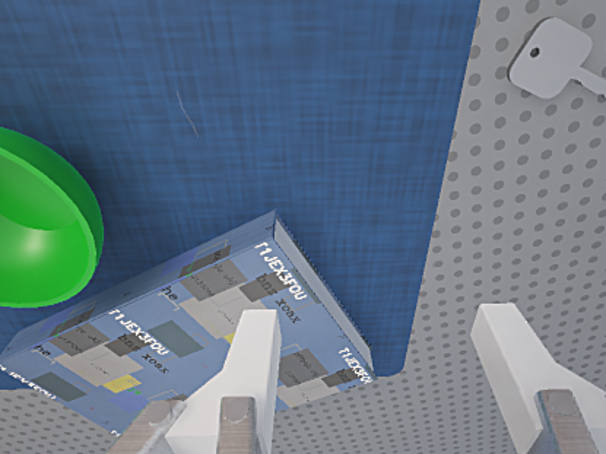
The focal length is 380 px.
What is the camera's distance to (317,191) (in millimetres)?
198

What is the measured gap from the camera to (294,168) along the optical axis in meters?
0.190

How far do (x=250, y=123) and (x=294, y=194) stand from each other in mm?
43

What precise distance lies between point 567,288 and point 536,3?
7.00 inches

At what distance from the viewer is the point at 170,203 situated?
202 mm

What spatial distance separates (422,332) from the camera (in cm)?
26.4

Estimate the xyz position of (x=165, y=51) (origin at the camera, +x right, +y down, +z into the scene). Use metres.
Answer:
(-0.057, -0.073, 0.160)

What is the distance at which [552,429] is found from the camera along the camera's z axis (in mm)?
66

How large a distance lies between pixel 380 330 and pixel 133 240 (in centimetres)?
16.9

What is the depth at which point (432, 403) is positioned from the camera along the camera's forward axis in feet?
1.041

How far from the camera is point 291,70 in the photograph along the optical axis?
16.4 centimetres

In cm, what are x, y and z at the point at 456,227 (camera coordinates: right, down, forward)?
(8.8, 0.0, 21.2)

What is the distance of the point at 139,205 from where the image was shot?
0.665ft
